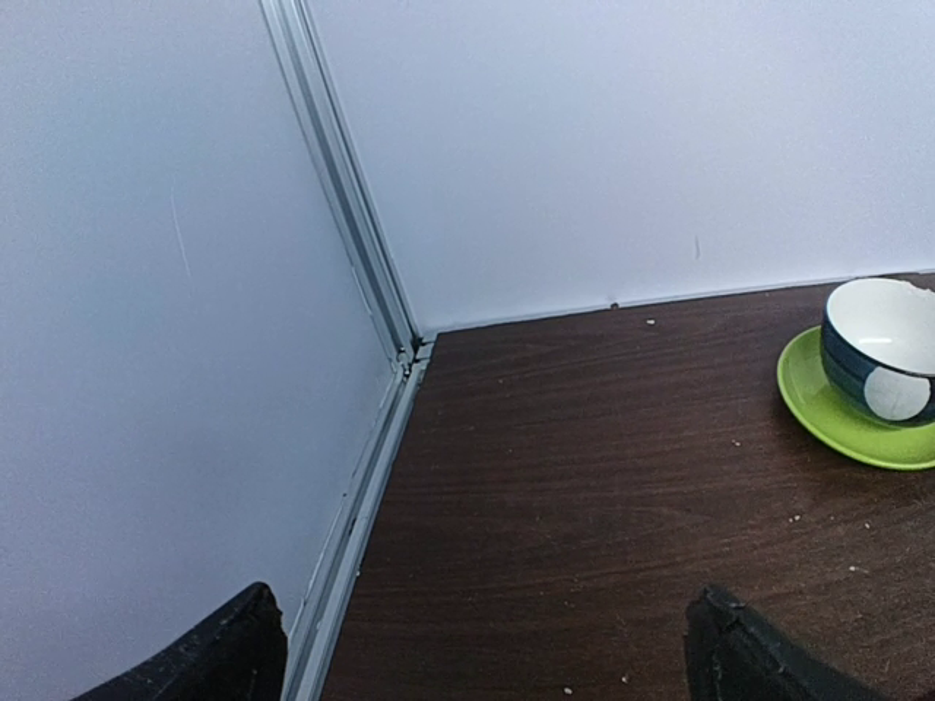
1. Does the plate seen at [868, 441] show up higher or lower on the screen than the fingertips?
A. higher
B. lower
A
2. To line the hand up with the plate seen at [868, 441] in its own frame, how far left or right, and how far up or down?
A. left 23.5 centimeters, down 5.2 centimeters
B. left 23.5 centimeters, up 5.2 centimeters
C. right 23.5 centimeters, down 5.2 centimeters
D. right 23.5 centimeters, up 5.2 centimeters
C
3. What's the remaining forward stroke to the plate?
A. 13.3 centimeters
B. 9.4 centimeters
A
